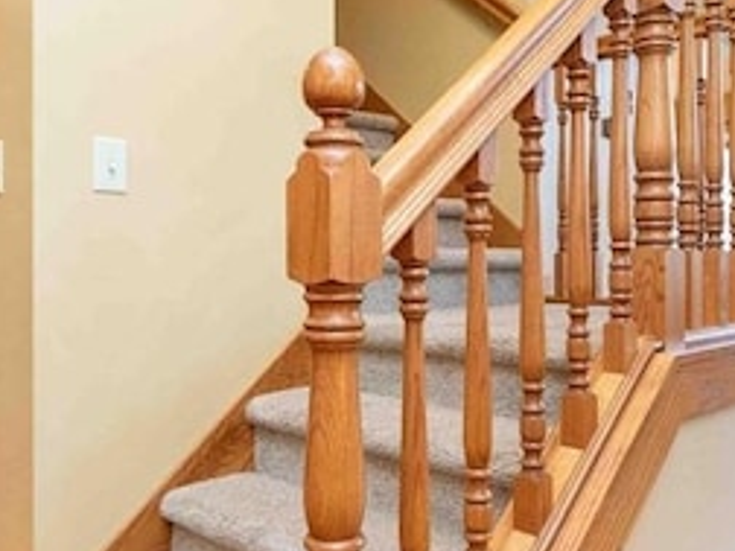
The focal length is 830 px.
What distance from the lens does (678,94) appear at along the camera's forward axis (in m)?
1.51

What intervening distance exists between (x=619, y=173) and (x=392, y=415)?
0.73 meters

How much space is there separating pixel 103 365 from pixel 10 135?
0.54m

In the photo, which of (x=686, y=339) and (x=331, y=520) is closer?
(x=331, y=520)

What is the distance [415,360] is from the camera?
3.41 ft

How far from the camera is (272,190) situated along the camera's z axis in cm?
214

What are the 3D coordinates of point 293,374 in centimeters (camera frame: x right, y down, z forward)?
(-19, 26, 216)

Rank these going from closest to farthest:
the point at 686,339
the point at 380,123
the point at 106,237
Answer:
the point at 686,339 < the point at 106,237 < the point at 380,123

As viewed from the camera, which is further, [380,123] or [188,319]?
[380,123]

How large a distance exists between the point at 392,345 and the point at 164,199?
63cm

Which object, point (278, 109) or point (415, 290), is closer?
point (415, 290)

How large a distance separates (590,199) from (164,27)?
112 centimetres

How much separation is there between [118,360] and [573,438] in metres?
1.05

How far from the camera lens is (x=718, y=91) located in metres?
1.59

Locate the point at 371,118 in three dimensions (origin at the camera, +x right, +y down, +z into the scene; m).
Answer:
(0.02, -0.54, 2.83)

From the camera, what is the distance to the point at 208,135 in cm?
202

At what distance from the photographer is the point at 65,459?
180 cm

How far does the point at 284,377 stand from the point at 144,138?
0.69 meters

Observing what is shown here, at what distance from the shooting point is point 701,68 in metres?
1.59

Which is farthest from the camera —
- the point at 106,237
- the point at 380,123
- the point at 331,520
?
the point at 380,123

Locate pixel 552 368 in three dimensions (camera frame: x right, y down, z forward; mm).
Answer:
(352, 175, 1552)

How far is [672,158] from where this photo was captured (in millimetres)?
1408

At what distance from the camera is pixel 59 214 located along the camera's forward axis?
70.3 inches
